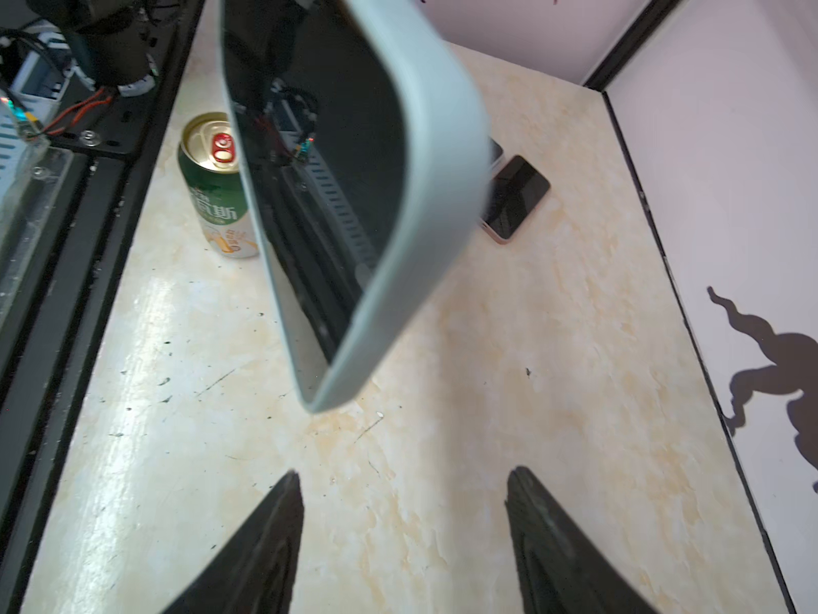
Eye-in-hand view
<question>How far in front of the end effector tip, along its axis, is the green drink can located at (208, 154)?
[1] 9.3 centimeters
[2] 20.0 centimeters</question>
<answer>2</answer>
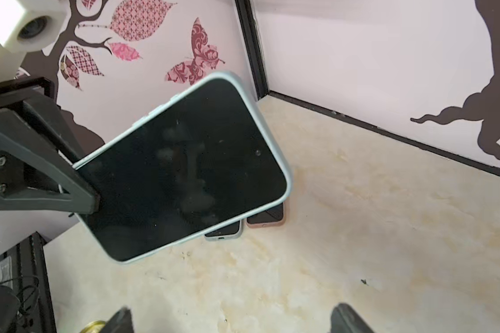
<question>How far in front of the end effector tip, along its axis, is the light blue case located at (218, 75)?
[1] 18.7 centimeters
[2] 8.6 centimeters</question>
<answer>2</answer>
